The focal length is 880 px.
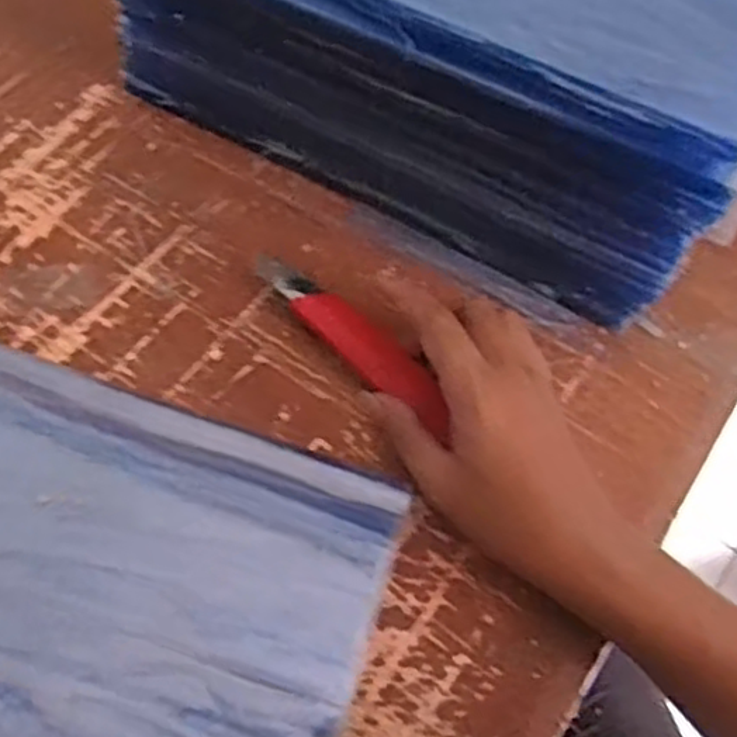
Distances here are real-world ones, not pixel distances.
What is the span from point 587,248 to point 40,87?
0.390 meters

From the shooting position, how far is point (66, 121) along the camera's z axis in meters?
0.592

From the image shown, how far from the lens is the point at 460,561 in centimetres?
46.5

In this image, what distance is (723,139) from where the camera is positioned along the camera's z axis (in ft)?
1.364

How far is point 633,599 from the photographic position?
0.430m

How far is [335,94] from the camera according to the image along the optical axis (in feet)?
1.739

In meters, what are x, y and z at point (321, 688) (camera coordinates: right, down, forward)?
(-0.023, 0.149, 0.413)

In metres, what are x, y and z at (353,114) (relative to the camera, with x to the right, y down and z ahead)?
(-0.010, -0.154, 0.535)

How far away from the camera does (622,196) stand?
1.549 ft

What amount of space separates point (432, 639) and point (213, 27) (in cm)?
37.5

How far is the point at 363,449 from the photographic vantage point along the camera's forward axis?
489 millimetres

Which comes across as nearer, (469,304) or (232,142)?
(469,304)

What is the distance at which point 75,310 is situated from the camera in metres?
0.512

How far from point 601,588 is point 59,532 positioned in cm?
26.6

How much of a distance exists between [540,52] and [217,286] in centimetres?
22.4

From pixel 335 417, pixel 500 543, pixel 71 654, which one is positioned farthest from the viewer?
pixel 335 417

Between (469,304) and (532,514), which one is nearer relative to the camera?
(532,514)

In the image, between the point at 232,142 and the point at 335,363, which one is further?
the point at 232,142

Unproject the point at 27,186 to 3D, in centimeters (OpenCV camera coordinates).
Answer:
(-22.3, -11.9, 55.6)

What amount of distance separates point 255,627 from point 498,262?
0.265 meters

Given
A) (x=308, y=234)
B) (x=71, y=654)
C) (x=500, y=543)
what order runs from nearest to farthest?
(x=71, y=654), (x=500, y=543), (x=308, y=234)

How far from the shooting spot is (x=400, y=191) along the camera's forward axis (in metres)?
0.557

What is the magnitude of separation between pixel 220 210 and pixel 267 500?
8.08 inches
